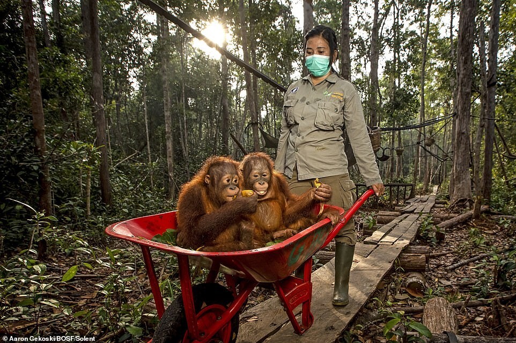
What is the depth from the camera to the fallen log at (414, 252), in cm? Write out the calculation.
Edge pixels: (403, 250), (429, 257)
Physical span across the line of sight ≈ 36.7 cm
Span in pixels = √((429 - 403)² + (257 - 250)²) = 27 px
Focal length ≈ 310 px
Distance = focal length · physical span / span in pixels = 310 · 36.7 / 27 = 421.4 cm
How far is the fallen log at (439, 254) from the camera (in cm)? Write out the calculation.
Edge pixels: (428, 256), (450, 253)
Physical span across the line of sight ≈ 32.4 cm
Span in pixels = √((450 - 428)² + (256 - 253)²) = 22 px
Distance = focal length · physical span / span in pixels = 310 · 32.4 / 22 = 456.5 cm
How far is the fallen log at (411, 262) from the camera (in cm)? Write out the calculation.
Edge pixels: (398, 262), (427, 263)
Physical span across the line of sight ≈ 35.4 cm
Span in pixels = √((427 - 398)² + (263 - 262)²) = 29 px
Distance = focal length · physical span / span in pixels = 310 · 35.4 / 29 = 378.4 cm
